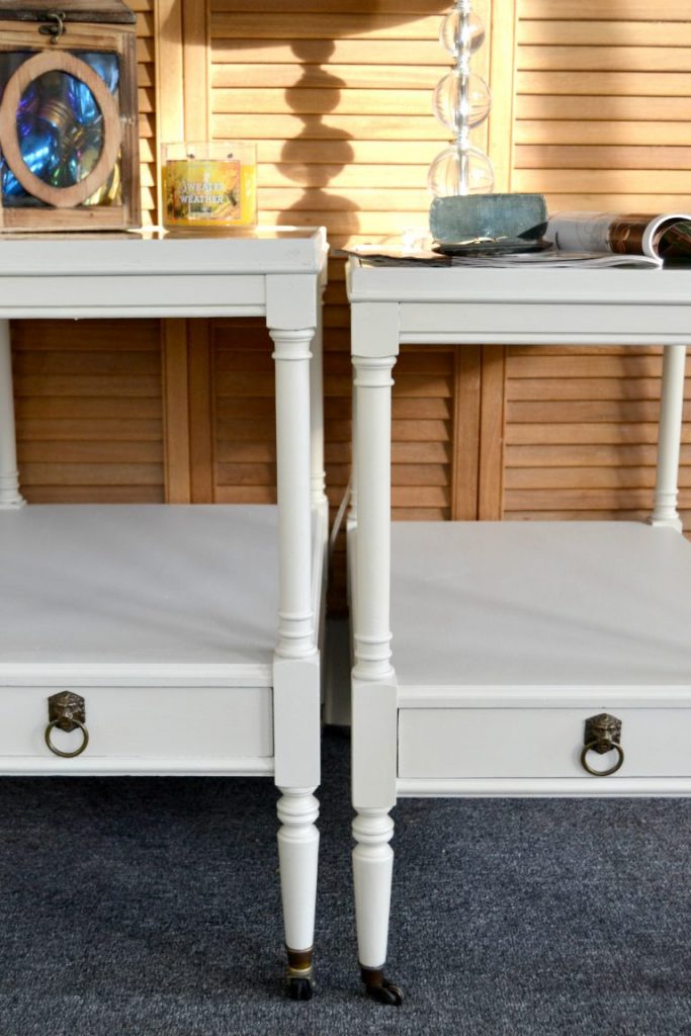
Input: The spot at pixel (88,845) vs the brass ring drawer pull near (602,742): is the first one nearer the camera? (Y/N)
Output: N
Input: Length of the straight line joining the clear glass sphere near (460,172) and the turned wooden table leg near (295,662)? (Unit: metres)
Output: ~0.63 meters
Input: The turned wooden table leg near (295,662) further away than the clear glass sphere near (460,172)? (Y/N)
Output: N
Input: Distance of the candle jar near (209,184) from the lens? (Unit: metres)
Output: ~1.82 meters
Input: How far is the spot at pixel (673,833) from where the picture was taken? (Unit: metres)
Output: ~2.00 meters
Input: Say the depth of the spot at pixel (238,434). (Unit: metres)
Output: ~2.24 meters
